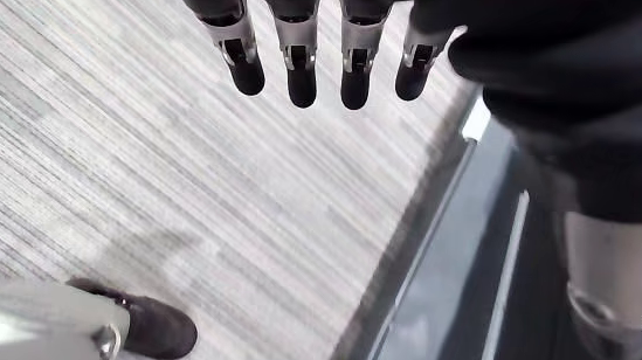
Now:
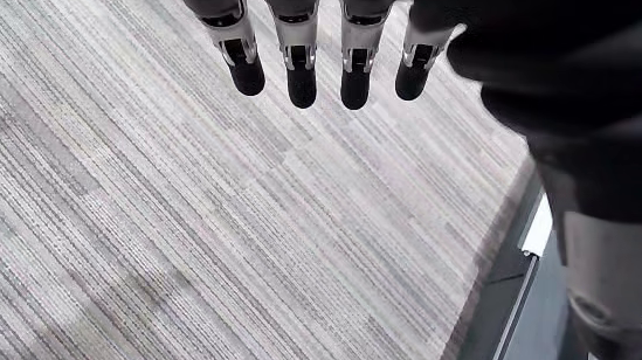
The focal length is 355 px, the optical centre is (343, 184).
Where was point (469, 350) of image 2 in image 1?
[417, 225]
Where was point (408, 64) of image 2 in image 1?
on the gripper
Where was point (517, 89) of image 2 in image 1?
on the gripper
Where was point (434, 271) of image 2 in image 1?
[389, 164]
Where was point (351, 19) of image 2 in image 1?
on the gripper
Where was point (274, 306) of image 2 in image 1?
[242, 205]
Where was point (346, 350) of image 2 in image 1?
[311, 235]
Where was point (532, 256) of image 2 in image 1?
[472, 141]
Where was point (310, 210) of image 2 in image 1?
[267, 117]
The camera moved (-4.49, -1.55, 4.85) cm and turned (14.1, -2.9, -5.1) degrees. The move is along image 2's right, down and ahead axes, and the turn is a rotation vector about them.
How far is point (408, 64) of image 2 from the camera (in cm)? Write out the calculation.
Match in image 1: it moves with the camera, so can't triangulate
Estimated depth ≈ 14.6 cm
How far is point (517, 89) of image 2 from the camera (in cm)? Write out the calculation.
Match in image 1: it moves with the camera, so can't triangulate
Estimated depth ≈ 6.4 cm
